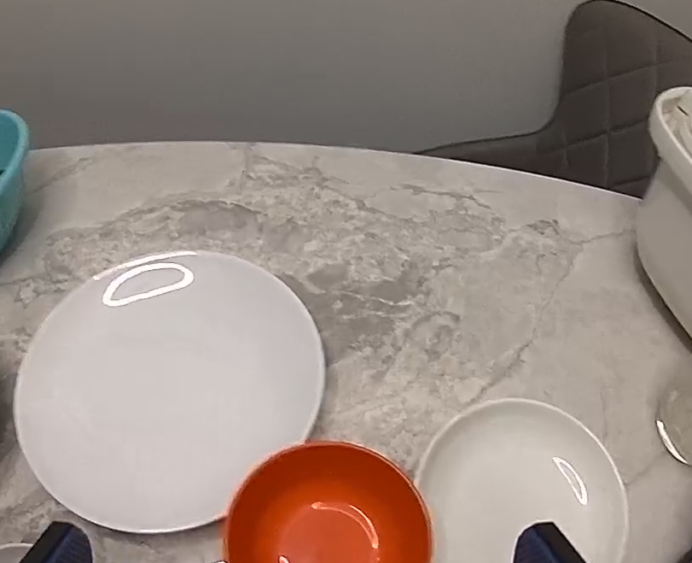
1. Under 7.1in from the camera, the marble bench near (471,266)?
No.
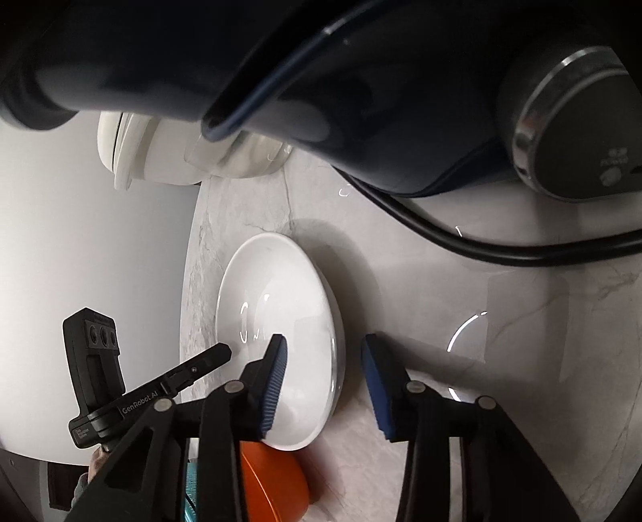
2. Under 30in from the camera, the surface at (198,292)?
Yes.
